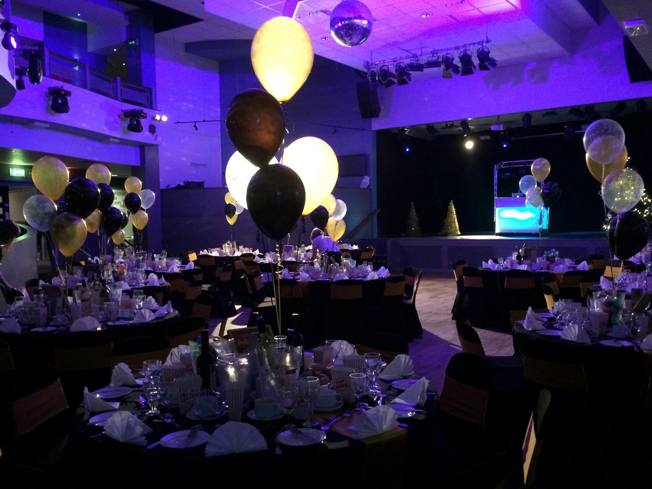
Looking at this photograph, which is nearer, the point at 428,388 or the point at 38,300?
the point at 428,388

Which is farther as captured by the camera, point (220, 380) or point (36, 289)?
point (36, 289)

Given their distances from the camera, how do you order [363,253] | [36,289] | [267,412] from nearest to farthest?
[267,412], [36,289], [363,253]

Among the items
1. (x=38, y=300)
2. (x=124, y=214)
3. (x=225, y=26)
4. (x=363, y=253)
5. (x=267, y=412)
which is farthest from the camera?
(x=225, y=26)

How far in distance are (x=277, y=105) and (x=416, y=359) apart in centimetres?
386

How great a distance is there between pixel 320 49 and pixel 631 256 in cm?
884

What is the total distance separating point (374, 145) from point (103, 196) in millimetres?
10662

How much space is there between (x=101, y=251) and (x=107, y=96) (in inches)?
194

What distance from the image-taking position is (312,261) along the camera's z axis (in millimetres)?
9052

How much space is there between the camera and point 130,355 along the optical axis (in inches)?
129

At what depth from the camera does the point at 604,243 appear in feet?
39.8

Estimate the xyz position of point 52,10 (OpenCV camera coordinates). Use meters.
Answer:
(-7.41, -6.33, 14.58)

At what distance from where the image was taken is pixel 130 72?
53.2 feet

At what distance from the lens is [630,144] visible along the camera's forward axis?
15.3 m

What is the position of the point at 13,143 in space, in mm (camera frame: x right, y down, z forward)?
(-6759, -2175, 11592)

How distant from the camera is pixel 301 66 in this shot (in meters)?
3.58

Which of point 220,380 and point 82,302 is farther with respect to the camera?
point 82,302

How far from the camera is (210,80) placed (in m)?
18.5

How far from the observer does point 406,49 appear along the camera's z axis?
12.3 metres

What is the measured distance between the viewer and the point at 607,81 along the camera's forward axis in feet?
40.9

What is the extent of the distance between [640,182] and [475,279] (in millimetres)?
2384

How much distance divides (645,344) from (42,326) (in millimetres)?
4217

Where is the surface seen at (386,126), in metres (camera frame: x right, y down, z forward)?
(1.80, -3.50, 16.04)
